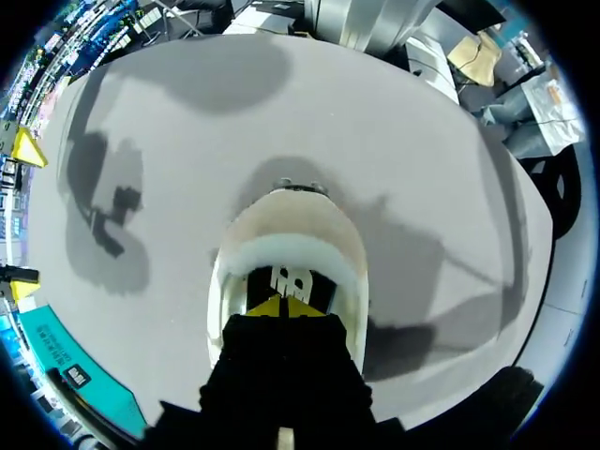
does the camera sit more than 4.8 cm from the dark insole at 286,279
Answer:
yep
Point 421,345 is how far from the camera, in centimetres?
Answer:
17.0
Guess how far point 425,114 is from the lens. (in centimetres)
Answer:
17.2
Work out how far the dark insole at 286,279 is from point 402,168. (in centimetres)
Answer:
15.4
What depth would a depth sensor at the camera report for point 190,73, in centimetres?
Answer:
16.8
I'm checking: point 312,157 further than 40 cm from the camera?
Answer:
nope
